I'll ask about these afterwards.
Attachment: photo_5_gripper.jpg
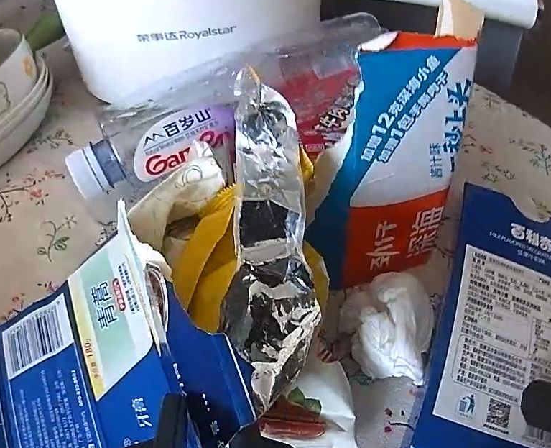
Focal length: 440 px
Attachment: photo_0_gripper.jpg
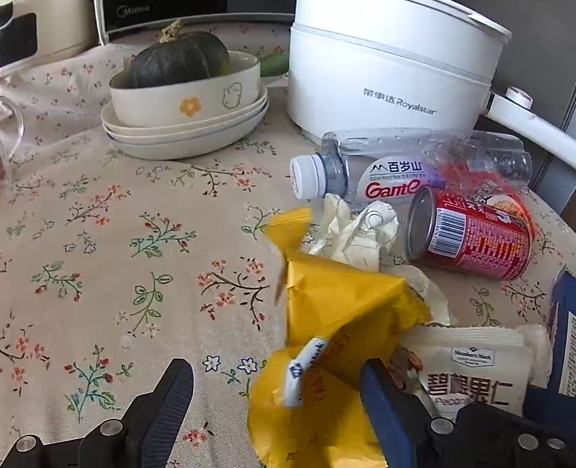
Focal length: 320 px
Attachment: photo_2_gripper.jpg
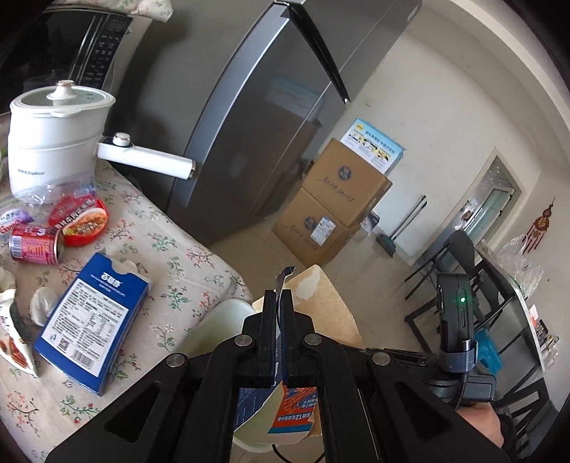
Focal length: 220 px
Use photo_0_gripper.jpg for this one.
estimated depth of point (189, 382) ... 10.4 centimeters
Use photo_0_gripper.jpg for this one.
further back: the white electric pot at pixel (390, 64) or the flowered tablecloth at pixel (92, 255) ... The white electric pot
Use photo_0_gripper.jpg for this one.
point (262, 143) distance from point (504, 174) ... 25.2 centimeters
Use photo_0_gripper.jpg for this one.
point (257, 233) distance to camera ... 21.2 centimeters
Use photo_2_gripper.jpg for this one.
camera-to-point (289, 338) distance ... 8.1 centimeters
